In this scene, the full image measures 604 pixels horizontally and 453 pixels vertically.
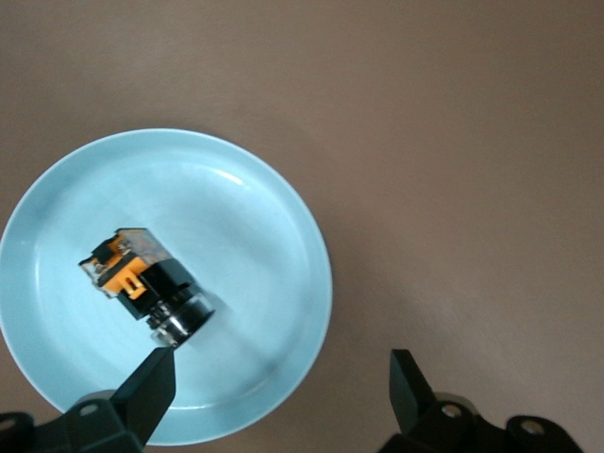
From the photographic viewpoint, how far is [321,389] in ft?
0.800

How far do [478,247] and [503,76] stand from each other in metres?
0.111

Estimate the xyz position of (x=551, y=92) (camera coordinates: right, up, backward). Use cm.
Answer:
(16.0, 9.0, -23.5)

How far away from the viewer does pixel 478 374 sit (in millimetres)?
253

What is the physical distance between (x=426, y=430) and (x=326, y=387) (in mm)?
161

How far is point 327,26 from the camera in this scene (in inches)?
8.62

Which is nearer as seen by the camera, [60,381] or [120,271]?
[120,271]

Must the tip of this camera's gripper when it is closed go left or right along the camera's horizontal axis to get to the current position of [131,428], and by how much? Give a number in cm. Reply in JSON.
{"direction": "left", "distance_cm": 4.2}

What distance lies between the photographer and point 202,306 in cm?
20.2

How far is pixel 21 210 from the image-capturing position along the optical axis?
0.199 m

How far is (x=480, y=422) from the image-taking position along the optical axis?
10.3cm

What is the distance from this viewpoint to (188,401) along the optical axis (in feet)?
0.753

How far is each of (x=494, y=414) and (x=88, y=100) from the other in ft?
1.103

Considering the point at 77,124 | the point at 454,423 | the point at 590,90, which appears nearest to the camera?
the point at 454,423

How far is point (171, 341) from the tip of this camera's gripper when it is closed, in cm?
6.7

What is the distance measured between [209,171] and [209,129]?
0.087 ft

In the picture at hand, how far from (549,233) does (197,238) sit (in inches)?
9.14

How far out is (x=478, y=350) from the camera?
251 mm

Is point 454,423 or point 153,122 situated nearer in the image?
point 454,423

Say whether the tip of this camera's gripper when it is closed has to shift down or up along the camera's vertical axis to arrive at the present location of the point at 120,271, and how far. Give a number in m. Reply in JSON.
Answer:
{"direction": "up", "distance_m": 0.041}

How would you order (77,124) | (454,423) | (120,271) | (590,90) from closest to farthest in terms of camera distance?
1. (454,423)
2. (120,271)
3. (77,124)
4. (590,90)

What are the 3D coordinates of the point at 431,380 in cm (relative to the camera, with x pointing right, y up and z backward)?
(8.7, -10.3, -25.0)

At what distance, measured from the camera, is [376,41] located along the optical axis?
0.222 meters

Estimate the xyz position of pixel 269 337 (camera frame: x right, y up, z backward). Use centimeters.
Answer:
(-2.2, -6.7, -23.0)

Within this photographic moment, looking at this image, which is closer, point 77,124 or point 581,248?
point 77,124

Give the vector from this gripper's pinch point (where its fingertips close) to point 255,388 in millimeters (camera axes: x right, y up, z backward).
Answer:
(-21, -37, -66)

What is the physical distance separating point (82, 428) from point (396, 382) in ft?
0.337
